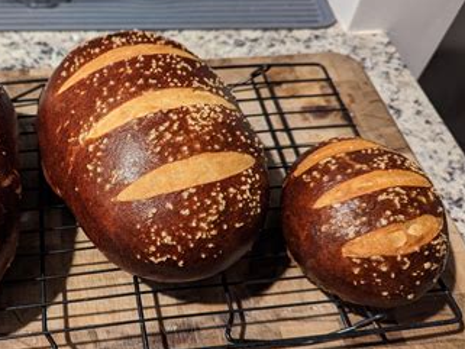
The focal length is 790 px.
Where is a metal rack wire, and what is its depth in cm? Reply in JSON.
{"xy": [115, 301], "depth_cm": 53.6}
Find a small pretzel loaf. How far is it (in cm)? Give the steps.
Position in the image: (364, 223)
Endpoints: (302, 157), (426, 290)
Size in pixels = sqrt((426 - 302)^2 + (290 - 157)^2) = 182 px
Real size: about 11.3 cm
Distance = focal length * real size / size in pixels = 790 * 11.3 / 182 = 49.0 cm
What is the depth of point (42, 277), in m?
0.530
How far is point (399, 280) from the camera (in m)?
0.486
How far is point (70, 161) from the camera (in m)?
0.518
